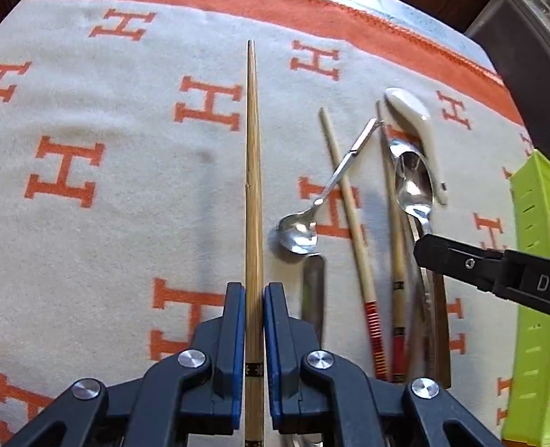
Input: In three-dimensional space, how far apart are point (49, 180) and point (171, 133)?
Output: About 8.5 centimeters
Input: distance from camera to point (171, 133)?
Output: About 20.6 centimeters
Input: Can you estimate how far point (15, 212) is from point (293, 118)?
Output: About 20.0 centimeters
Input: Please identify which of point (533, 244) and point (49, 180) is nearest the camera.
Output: Point (49, 180)
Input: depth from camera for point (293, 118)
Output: About 24.1 centimeters
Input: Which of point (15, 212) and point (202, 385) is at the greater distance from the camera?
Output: Point (15, 212)
